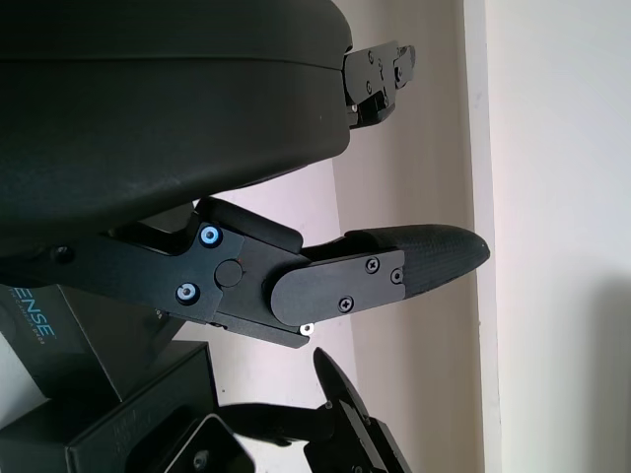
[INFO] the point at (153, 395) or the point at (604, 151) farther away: the point at (604, 151)
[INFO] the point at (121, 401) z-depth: 5.7 in
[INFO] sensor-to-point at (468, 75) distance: 16.0 in
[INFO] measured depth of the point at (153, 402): 6.3 in
